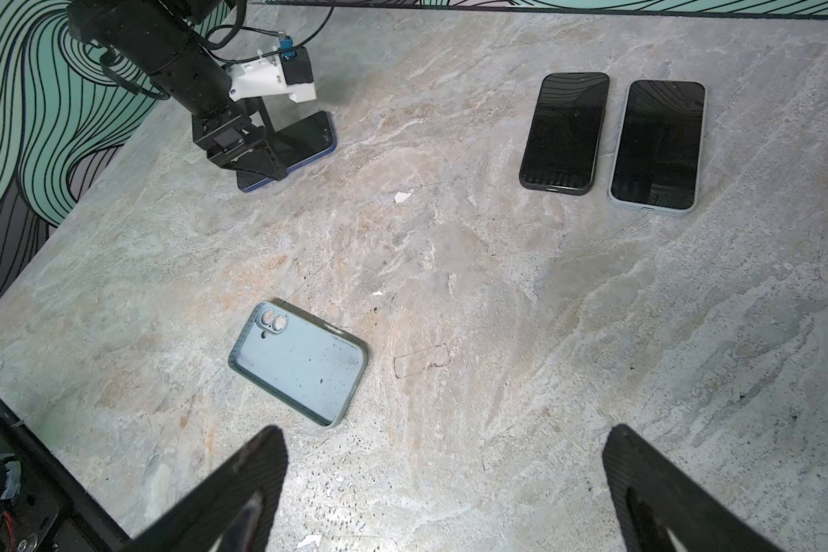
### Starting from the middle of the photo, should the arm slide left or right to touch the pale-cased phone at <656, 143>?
right

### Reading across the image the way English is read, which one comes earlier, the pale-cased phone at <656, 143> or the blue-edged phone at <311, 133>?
the blue-edged phone

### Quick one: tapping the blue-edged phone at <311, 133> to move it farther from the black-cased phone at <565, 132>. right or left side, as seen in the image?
right

